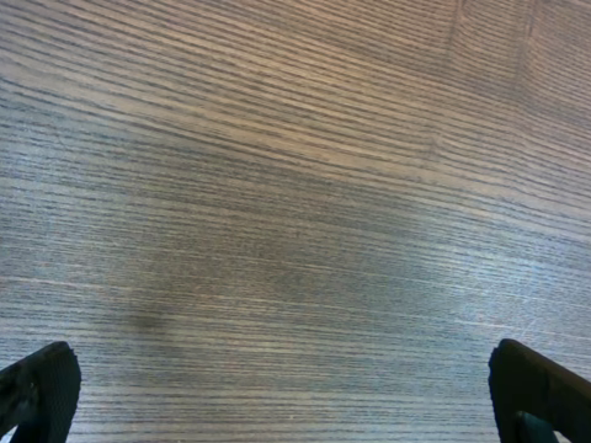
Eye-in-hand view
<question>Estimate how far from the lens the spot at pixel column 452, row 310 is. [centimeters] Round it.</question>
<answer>Roughly 17 centimeters.</answer>
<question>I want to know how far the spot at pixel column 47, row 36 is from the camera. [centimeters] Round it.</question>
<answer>13 centimeters.</answer>
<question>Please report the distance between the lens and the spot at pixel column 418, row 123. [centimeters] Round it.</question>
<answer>Roughly 17 centimeters from the viewpoint.</answer>
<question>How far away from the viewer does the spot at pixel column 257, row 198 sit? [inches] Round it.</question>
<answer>Maybe 6 inches.</answer>
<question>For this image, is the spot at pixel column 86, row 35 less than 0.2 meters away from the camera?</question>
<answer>yes</answer>
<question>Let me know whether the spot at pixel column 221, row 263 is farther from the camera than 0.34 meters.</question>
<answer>no</answer>
